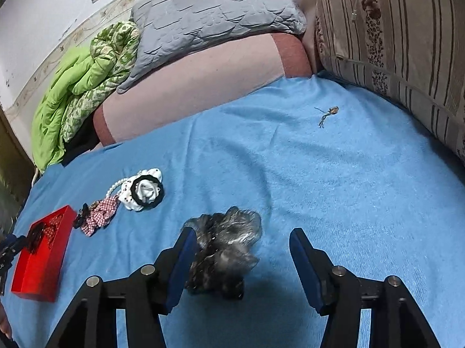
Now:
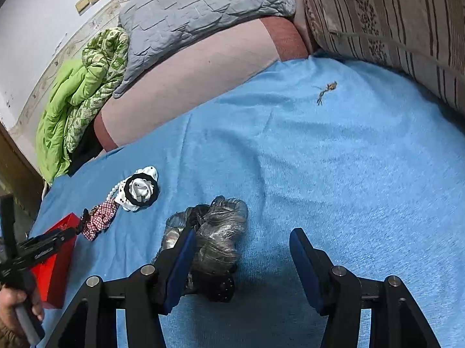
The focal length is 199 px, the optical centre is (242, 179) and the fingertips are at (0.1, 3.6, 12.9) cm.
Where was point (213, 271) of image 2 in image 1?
[232, 272]
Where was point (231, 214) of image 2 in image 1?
[249, 224]
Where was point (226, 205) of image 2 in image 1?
[241, 215]
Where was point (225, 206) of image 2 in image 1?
[241, 216]
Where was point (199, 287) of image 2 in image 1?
[214, 286]
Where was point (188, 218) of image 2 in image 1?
[205, 225]
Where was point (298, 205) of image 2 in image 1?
[300, 220]
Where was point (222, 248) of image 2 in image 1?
[241, 253]
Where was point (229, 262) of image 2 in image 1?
[249, 264]
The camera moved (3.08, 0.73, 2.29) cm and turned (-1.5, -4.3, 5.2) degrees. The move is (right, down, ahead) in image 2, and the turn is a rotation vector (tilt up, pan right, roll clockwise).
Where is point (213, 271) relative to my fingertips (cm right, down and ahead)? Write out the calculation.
Same point in image 1: (232, 272)
Lens distortion: too large to triangulate
Depth: about 11.8 cm
Right of the camera: about -1.9 cm
Down from the camera: about 6.0 cm
Offset = (right, down, depth) - fingertips = (-1.9, 6.0, 11.8) - (0.1, 3.6, 12.9) = (-2.0, 2.4, -1.1) cm
Is that point where the fingertips would close? no
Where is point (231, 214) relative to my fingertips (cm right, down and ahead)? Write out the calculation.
Same point in image 1: (249, 224)
Lens distortion: small
Corrected for the turn = (249, 224) rotated by (1.5, 4.3, -5.2) degrees = (268, 217)
Disparity in x = 268 - 231 = 37 px
Pixels from centre = 268 - 242 = 26 px
Depth = (focal length * move right - pixels from centre * move ahead) / disparity = (199 * 3.08 - 26 * 2.29) / 37 = (612.92 - 59.54) / 37 = 553.38 / 37 = 15.0 cm
Right of the camera = (x - centre x) * depth / focal length = (231 - 242) * 15.0 / 199 = -0.8 cm
Down from the camera = (y - centre y) * depth / focal length = (214 - 179) * 15.0 / 199 = 2.6 cm
Offset = (right, down, depth) - fingertips = (-0.8, 2.6, 15.0) - (0.1, 3.6, 12.9) = (-0.9, -1.0, 2.1) cm
Is that point where the fingertips would close? no
